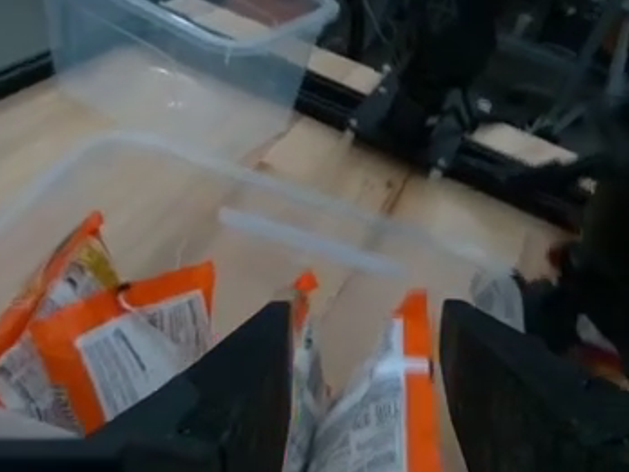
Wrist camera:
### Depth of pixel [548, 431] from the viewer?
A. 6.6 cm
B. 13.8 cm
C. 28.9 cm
A

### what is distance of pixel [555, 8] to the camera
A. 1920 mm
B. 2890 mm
B

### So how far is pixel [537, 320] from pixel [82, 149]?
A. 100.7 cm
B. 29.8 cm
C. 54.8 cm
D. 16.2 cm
B

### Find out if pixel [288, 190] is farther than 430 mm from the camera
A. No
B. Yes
B

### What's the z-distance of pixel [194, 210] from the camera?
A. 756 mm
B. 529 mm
B

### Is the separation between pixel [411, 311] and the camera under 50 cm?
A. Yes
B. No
A

